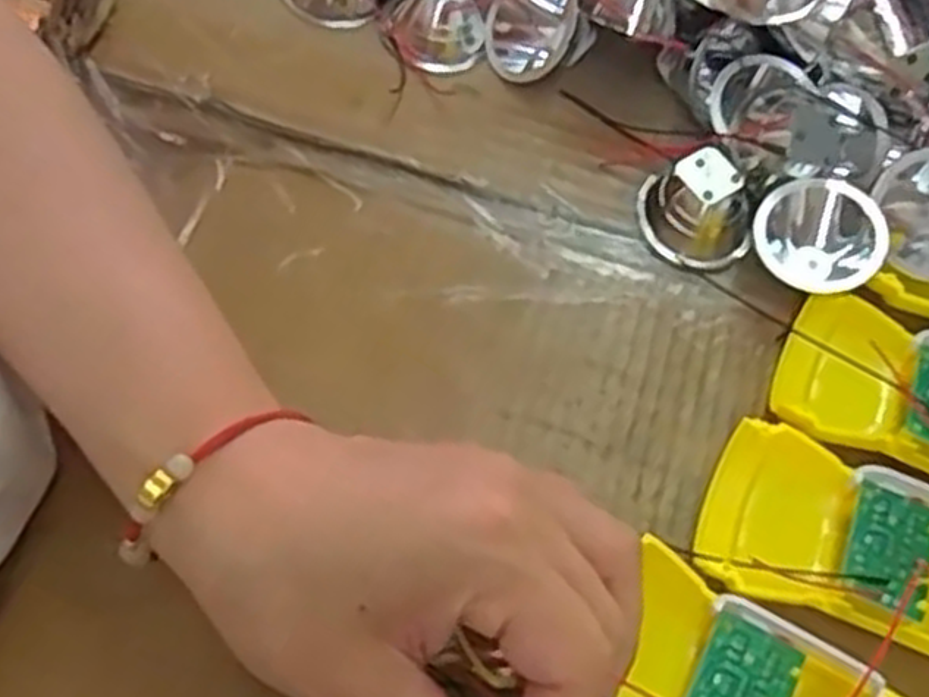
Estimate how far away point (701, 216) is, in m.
0.36
